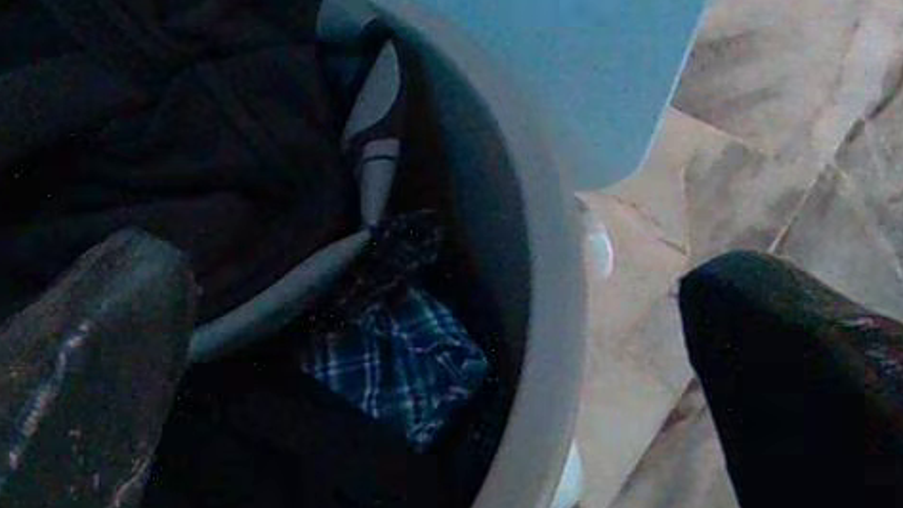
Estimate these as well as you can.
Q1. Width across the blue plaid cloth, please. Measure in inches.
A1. approximately 1.9 inches

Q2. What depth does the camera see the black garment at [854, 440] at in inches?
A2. approximately 2.7 inches

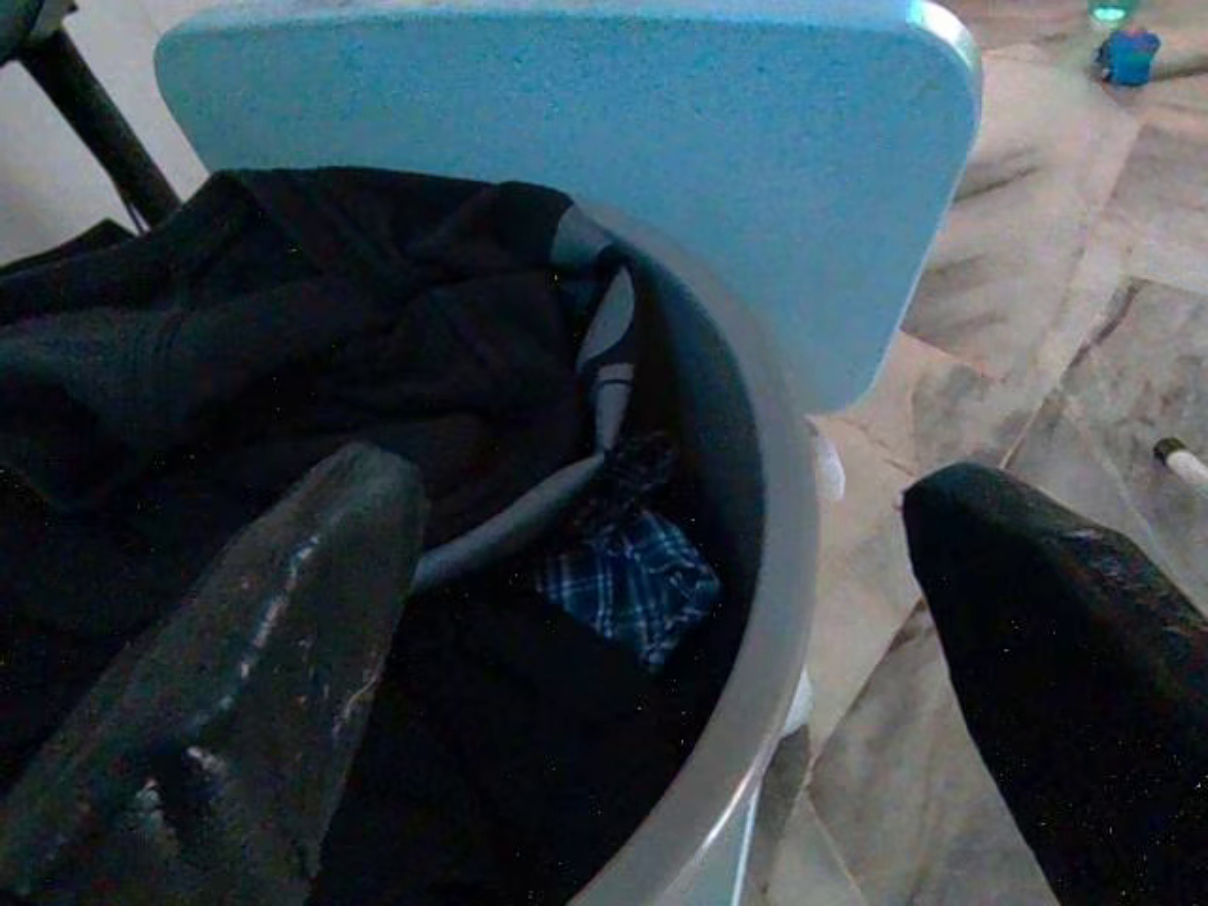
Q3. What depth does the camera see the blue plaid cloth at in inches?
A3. approximately 10.4 inches

